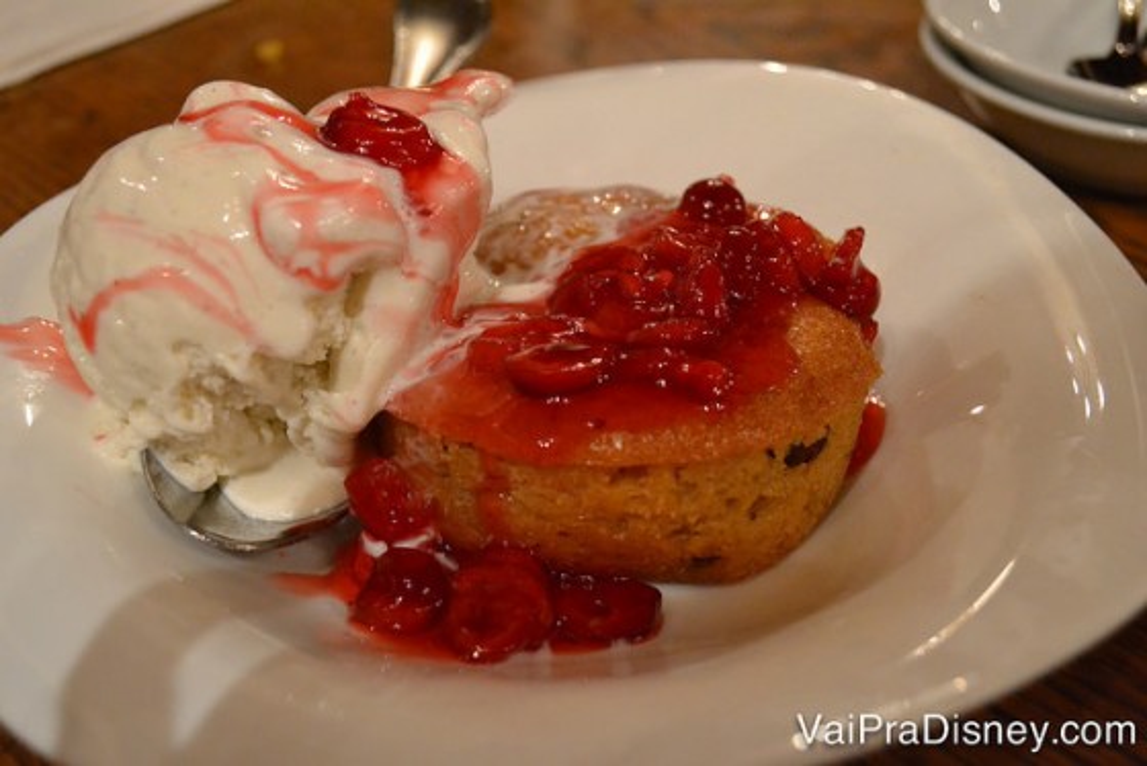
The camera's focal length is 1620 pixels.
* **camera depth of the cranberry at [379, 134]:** 268 mm
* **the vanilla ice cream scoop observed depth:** 256 mm
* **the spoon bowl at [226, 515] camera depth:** 280 mm
